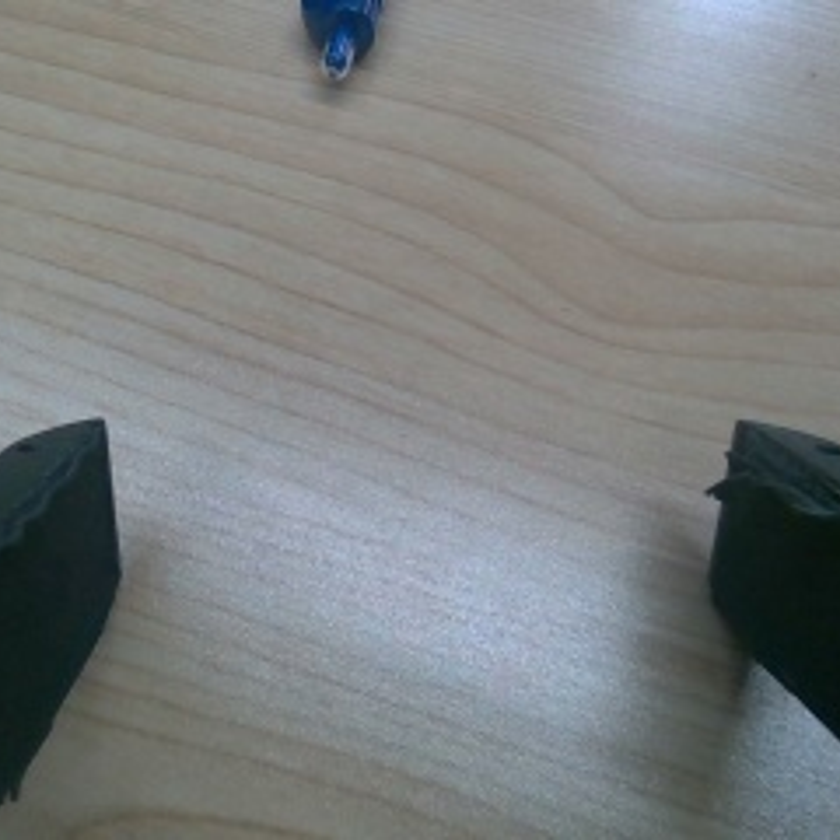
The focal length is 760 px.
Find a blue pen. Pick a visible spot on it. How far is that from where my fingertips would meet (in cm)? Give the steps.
Where the fingertips would meet: pixel (409, 463), depth: about 11.2 cm
Blue pen: pixel (330, 36), depth: about 14.9 cm
Ahead = object depth - fingertip depth = 14.9 - 11.2 = 3.7 cm
Right of the fingertips: about -1.2 cm
Down from the fingertips: about -8.2 cm
Distance = sqrt(ahead^2 + right^2 + down^2) = sqrt(3.7^2 + (-1.2)^2 + (-8.2)^2) = 9.1 cm
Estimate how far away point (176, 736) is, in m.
0.095
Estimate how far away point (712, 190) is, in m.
0.136
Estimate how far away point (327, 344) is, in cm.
12.1
